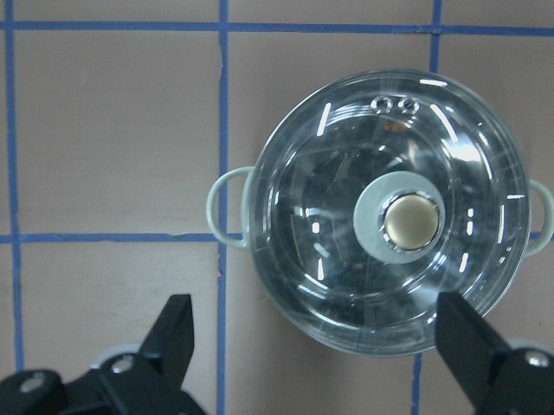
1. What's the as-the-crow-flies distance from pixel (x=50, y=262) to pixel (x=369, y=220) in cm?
38.2 centimetres
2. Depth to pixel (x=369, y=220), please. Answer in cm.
30.0 centimetres
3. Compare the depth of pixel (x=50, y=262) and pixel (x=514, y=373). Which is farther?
pixel (x=50, y=262)
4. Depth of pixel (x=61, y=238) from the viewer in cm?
47.0 centimetres
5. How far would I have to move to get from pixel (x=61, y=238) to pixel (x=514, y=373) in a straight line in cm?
48.9 centimetres
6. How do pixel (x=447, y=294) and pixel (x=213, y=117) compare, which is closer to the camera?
pixel (x=447, y=294)
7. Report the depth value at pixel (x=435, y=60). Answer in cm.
46.4 centimetres
